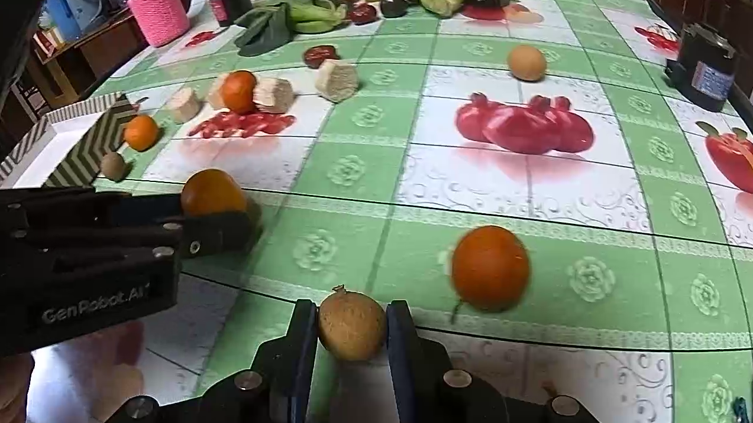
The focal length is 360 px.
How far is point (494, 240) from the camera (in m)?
0.122
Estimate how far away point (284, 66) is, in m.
0.304
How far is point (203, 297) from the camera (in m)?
0.164
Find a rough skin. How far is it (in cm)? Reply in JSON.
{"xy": [352, 324], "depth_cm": 10.6}
